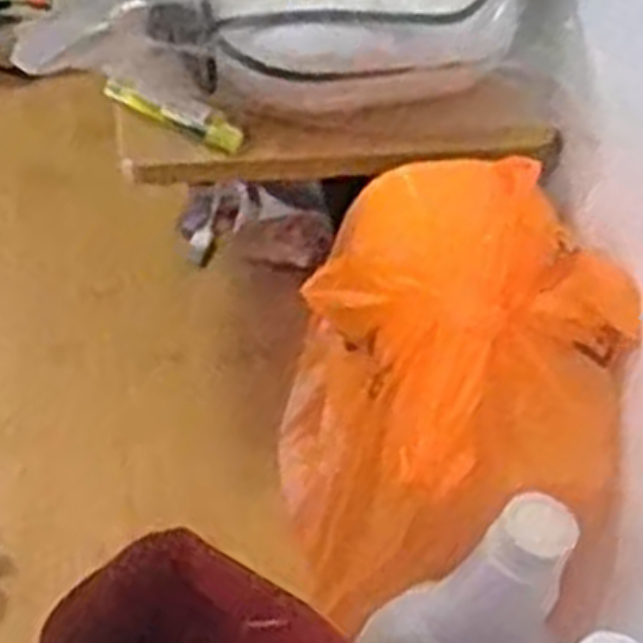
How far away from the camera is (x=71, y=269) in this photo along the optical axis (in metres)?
0.822

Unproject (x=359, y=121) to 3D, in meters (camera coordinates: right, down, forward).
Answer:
(0.018, -0.096, 0.610)

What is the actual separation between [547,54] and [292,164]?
135mm

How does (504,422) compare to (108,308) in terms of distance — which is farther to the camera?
(108,308)

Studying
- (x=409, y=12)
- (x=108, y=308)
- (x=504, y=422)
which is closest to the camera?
(x=504, y=422)

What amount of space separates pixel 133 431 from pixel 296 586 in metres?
0.152

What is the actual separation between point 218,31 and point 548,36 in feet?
0.535

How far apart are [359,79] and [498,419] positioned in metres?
0.179

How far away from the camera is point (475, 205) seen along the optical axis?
21.38 inches

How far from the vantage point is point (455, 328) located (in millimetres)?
516

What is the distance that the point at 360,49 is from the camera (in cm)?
59.4

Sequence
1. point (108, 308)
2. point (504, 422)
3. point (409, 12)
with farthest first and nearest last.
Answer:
point (108, 308) > point (409, 12) > point (504, 422)

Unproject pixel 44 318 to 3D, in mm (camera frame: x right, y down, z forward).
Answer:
(-181, -2, 794)

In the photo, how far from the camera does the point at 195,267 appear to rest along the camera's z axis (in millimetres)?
827

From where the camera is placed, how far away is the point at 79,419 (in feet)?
2.434

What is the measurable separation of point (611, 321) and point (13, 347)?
392mm

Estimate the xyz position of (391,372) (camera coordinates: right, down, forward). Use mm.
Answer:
(31, 23, 555)

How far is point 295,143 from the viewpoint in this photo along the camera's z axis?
61.4 cm

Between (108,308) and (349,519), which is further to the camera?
(108,308)

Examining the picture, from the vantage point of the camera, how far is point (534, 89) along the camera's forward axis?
631mm

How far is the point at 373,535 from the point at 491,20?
0.249 m

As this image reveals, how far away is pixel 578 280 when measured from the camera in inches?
22.05
